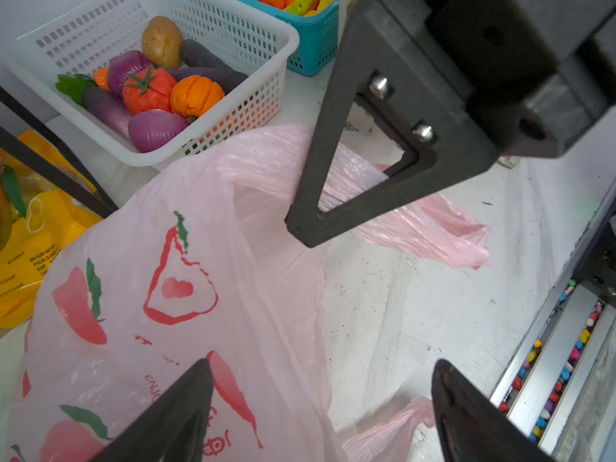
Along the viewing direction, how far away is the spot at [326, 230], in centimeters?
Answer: Depth: 11.4 cm.
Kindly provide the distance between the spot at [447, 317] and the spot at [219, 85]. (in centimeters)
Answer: About 40.9 cm.
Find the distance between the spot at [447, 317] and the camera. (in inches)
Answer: 10.8 in.
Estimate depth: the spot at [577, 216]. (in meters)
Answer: Its depth is about 0.307 m.
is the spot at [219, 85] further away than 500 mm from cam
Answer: no
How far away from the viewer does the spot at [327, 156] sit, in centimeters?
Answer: 10.0 cm, roughly.
